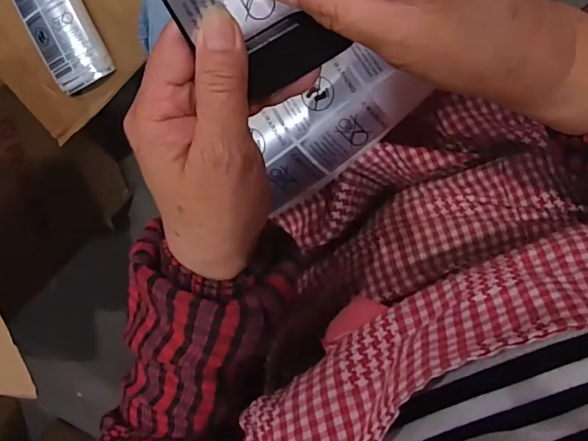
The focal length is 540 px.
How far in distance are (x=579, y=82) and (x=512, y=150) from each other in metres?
0.17

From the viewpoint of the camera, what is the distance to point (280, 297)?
0.873ft

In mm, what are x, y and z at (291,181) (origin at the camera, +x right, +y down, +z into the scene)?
(-2, -28, 385)

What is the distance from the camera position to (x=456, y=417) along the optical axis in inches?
8.96

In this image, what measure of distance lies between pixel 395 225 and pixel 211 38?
21.4 centimetres

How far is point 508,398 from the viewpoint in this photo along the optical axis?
0.715 ft

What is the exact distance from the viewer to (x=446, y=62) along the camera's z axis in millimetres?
184

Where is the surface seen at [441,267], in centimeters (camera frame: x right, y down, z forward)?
(10.2, 3.5, 35.9)

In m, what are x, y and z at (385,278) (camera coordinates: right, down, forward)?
(0.063, 0.041, 0.365)

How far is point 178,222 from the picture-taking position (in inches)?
9.16

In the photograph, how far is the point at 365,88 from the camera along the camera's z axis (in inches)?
13.50

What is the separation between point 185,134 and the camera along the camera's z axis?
0.22 metres

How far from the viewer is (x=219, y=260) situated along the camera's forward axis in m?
0.25

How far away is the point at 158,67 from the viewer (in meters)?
0.22
